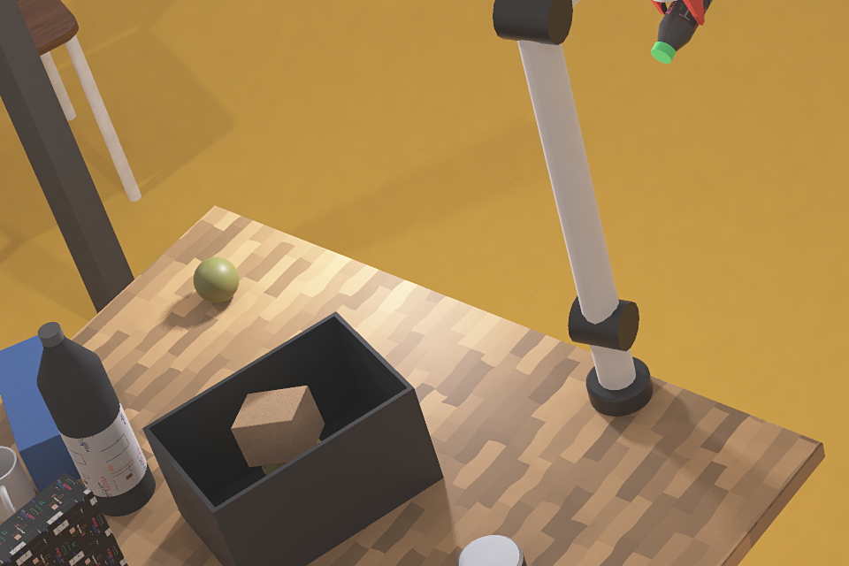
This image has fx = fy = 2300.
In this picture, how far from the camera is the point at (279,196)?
It's roughly 4.79 m from the lens.
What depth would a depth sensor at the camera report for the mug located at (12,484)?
That's 3.12 m.
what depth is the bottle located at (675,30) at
About 3.01 m from the camera.
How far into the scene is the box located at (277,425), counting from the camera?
It's 2.93 m away.
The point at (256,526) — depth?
It's roughly 2.88 m from the lens.
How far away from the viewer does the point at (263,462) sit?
I'd say 2.97 m.
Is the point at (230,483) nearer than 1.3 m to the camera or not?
no
